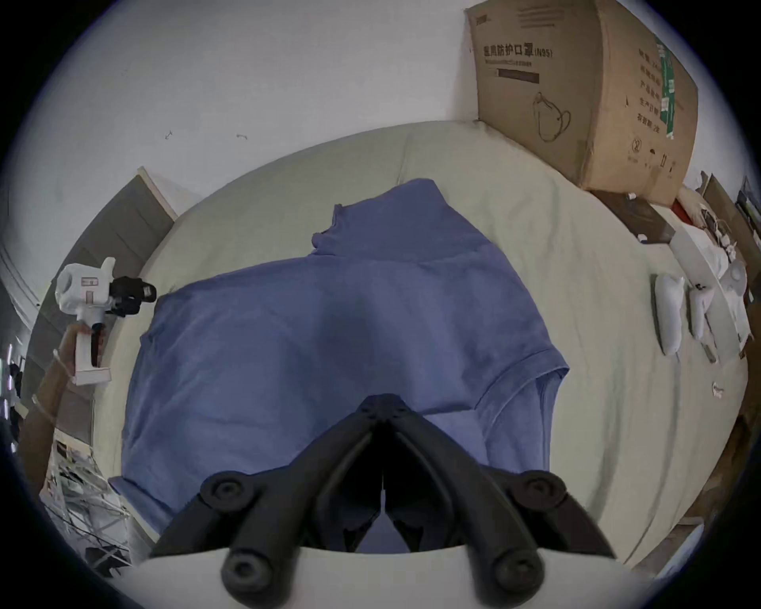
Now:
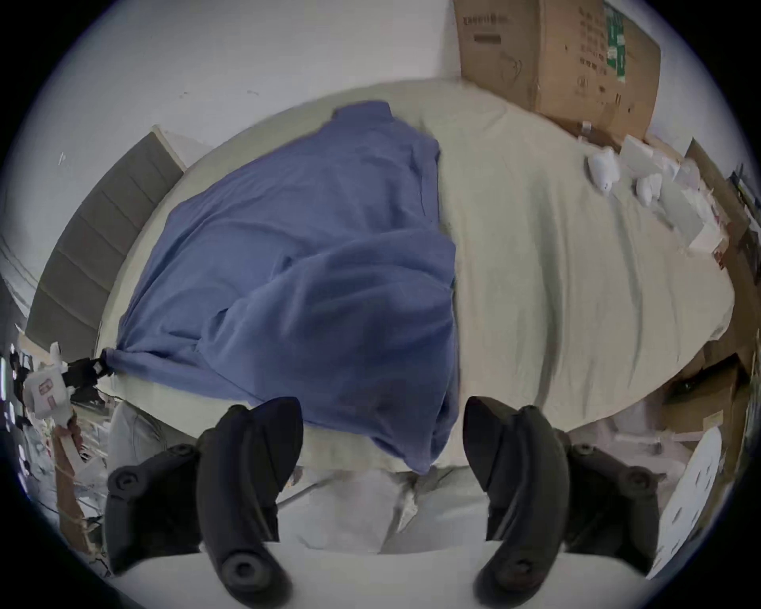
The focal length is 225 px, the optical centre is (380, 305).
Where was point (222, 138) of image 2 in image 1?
[213, 189]
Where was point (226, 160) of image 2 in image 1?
[206, 236]
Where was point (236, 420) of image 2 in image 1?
on the gripper
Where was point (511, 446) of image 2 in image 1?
on the gripper
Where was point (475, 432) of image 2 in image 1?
on the gripper
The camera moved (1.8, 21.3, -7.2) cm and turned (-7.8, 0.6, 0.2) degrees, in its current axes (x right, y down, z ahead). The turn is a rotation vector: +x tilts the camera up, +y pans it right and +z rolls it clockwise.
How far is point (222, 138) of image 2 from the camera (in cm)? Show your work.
Match in image 1: (213, 189)
Lens distortion: too large to triangulate
Depth ≈ 75.3 cm
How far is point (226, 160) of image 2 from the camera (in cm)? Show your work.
Match in image 1: (206, 236)
Lens distortion: too large to triangulate
Depth ≈ 50.5 cm
